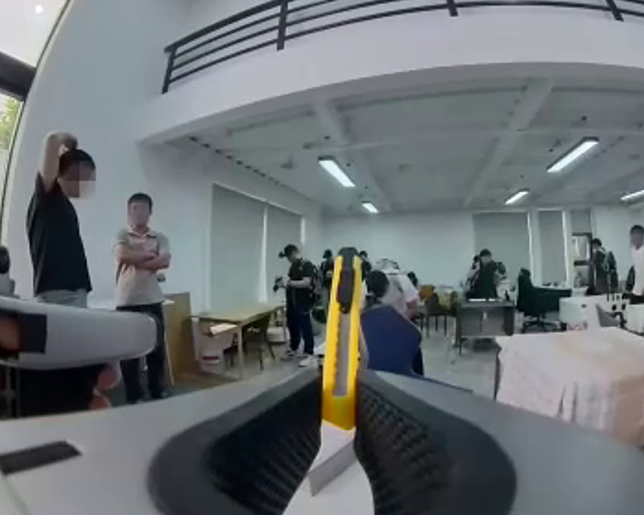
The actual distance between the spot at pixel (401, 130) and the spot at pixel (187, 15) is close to 3278 millimetres.
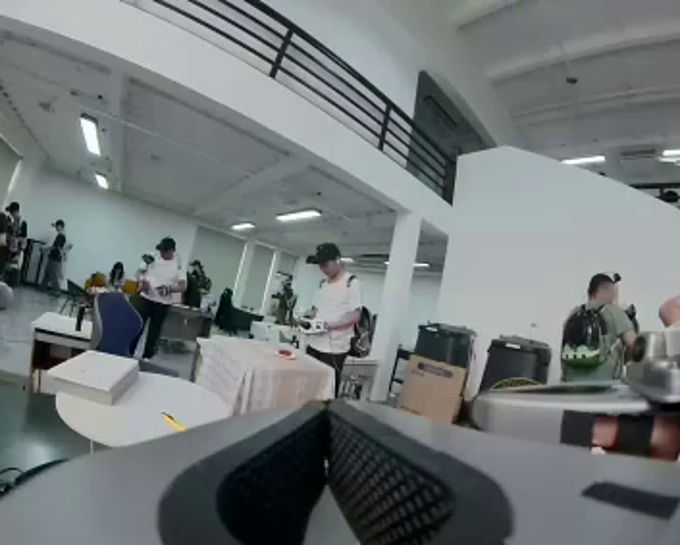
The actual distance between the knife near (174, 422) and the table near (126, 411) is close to 140 millimetres.
